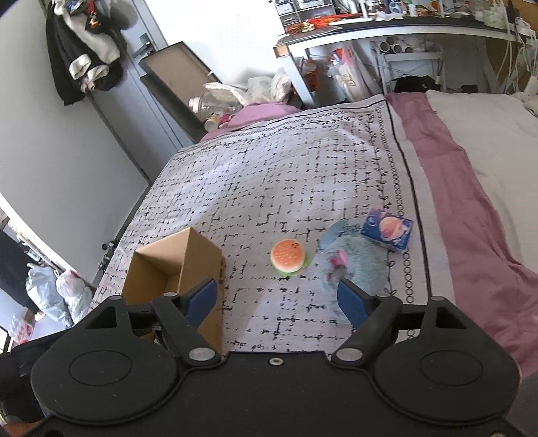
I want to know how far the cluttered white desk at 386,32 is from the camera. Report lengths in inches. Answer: 19.8 inches
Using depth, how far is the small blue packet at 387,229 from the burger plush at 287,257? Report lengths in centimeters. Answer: 14.7 centimeters
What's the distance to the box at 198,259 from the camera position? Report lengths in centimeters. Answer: 35.0 centimeters
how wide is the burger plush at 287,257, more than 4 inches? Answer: nope
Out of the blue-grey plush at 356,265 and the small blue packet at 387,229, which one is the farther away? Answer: the small blue packet
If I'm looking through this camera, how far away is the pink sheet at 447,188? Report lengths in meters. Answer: 0.342 meters
